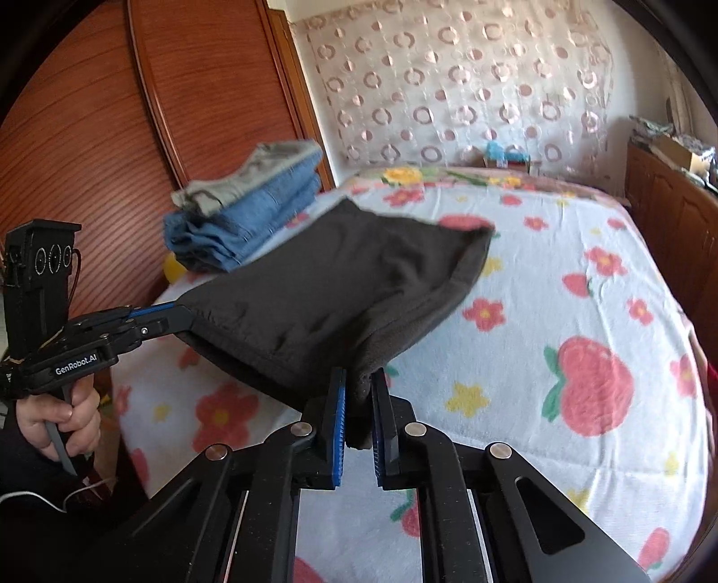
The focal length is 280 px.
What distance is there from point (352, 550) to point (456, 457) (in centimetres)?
16.9

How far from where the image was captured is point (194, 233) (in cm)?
34.5

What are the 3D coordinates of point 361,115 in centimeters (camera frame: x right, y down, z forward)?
(1.8, -150.4, 185.5)

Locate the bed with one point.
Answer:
[561,278]

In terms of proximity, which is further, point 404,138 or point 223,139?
point 404,138

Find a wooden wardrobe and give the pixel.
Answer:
(90, 135)

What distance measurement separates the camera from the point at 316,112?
195.3 centimetres

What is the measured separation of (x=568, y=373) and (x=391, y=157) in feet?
7.418

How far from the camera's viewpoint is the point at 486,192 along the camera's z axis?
0.361 meters

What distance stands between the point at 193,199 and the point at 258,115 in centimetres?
96.2

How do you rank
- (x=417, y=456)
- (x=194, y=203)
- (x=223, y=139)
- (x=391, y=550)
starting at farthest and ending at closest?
1. (x=223, y=139)
2. (x=194, y=203)
3. (x=391, y=550)
4. (x=417, y=456)

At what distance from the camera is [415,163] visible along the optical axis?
199.4cm

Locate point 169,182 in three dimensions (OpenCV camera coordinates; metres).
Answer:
(-0.632, -0.427, 0.741)

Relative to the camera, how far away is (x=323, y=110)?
1925 mm

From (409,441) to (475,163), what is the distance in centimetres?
221.6

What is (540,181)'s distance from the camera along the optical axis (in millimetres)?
1189

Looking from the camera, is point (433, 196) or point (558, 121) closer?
point (433, 196)

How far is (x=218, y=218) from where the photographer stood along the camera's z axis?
13.72 inches

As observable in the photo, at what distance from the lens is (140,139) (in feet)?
1.933
